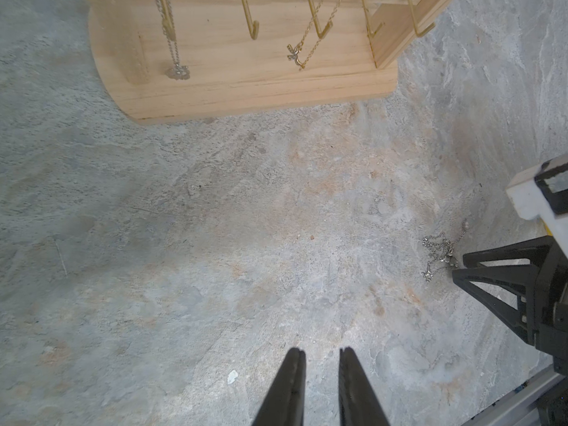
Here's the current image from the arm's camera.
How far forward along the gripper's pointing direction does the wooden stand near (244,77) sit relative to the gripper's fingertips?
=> 16.9cm
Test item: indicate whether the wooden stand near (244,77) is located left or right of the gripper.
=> Left
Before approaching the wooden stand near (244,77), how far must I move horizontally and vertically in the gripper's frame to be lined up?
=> Left: 6.2cm and up: 7.8cm
